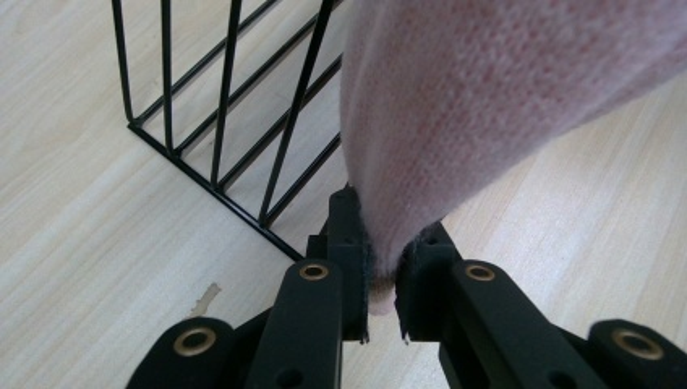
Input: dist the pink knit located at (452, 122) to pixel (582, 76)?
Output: Approximately 1.9 centimeters
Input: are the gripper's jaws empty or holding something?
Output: holding something
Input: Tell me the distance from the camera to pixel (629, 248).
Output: Approximately 19.6 centimeters
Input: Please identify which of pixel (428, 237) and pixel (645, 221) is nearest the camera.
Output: Pixel (428, 237)
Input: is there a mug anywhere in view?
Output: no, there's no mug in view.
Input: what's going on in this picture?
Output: a black gripper is pinching a piece of pink knitted fabric above a pale wood-grain surface, with a black wire frame beside it.
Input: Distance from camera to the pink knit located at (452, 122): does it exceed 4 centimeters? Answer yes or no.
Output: Yes
